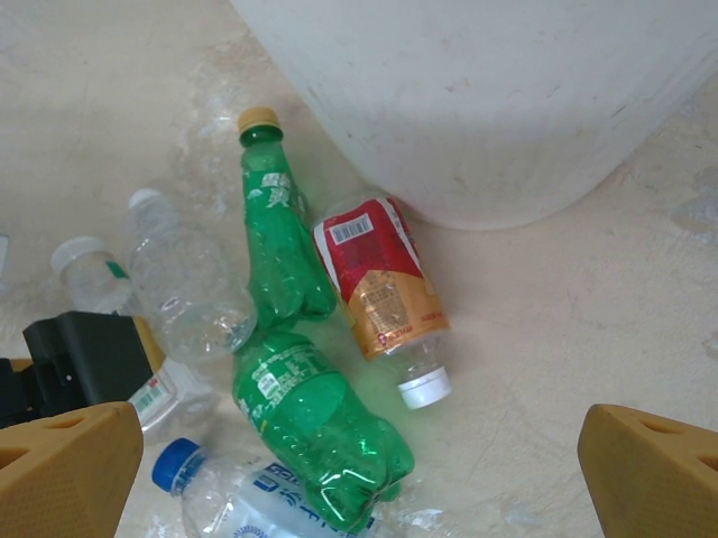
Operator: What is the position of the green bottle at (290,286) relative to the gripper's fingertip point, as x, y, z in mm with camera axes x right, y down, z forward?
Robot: (-40, -22, 172)
